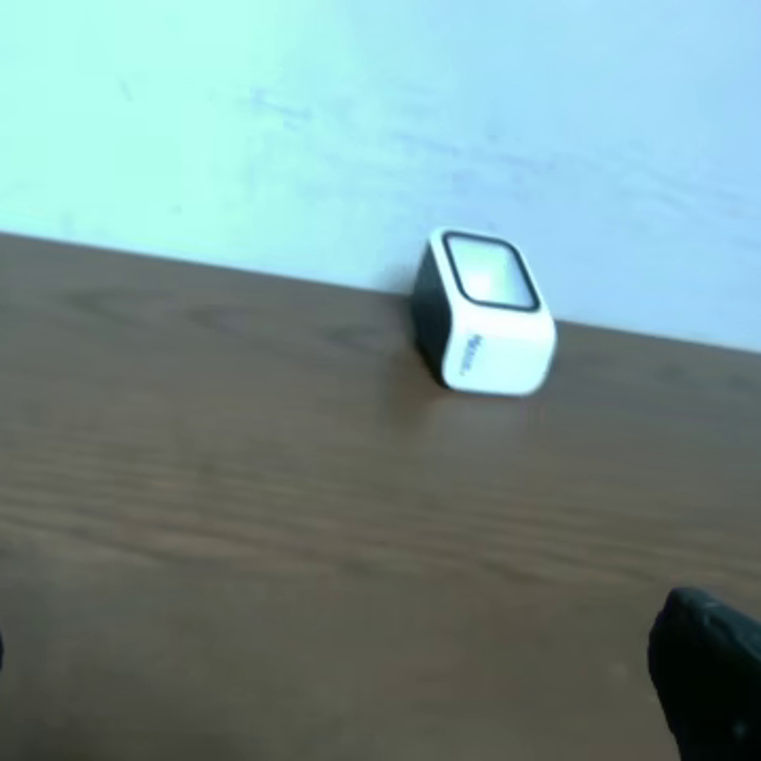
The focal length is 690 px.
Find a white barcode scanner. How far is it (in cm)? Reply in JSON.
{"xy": [483, 324], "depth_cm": 50.6}
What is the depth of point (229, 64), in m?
0.521
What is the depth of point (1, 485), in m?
0.333
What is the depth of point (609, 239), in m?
0.651
